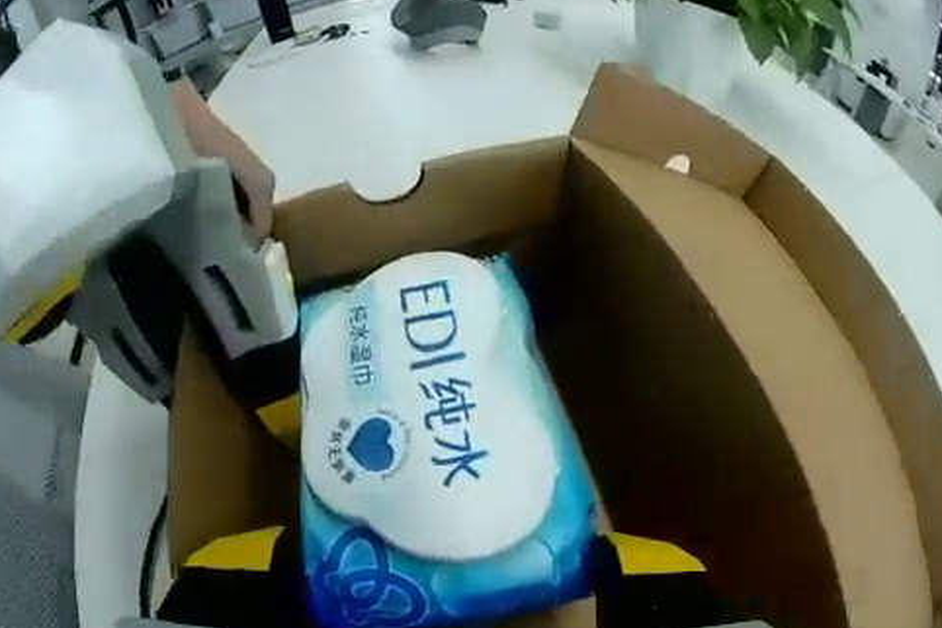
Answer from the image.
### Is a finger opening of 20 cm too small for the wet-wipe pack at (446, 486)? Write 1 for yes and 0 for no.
0

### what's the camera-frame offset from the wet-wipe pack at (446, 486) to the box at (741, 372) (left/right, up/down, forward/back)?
Right 7.7 cm / up 3.0 cm / back 2.0 cm

